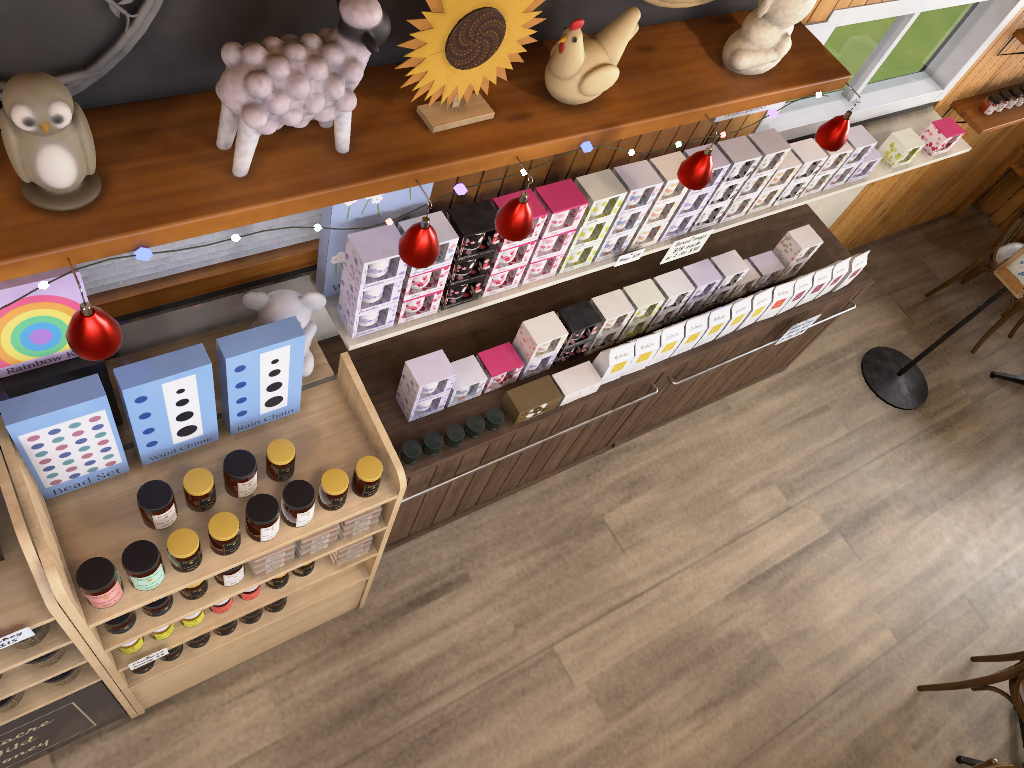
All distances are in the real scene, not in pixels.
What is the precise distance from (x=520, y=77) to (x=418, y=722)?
2186mm

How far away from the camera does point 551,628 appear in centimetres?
316.4

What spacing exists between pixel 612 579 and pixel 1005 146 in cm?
362.4

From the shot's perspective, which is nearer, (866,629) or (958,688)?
(958,688)

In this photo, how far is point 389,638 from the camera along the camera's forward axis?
298.4 centimetres

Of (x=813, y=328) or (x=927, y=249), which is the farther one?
(x=927, y=249)

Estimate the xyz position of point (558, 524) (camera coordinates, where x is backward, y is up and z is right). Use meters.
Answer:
(-3.407, -0.596, 0.197)

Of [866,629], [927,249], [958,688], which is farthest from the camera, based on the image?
[927,249]

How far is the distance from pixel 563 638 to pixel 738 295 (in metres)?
1.521

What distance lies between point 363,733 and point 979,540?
121.28 inches

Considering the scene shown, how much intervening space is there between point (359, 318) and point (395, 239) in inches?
10.98

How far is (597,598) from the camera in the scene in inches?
129.09

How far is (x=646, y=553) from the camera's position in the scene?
3.443 metres

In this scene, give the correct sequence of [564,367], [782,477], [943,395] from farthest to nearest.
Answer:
[943,395] → [782,477] → [564,367]

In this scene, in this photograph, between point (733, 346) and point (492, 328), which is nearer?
point (492, 328)

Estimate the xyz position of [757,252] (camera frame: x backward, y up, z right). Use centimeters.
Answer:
(-337.3, 55.2, 103.1)

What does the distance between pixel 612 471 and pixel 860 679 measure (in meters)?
1.350

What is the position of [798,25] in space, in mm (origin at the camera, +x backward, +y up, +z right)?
(-2348, 1048, 838)

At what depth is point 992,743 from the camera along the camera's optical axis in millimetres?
3400

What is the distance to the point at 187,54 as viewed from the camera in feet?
5.002

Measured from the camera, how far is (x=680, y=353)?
2.970 m

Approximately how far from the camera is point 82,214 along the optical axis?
1.382 m

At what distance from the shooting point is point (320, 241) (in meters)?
2.095
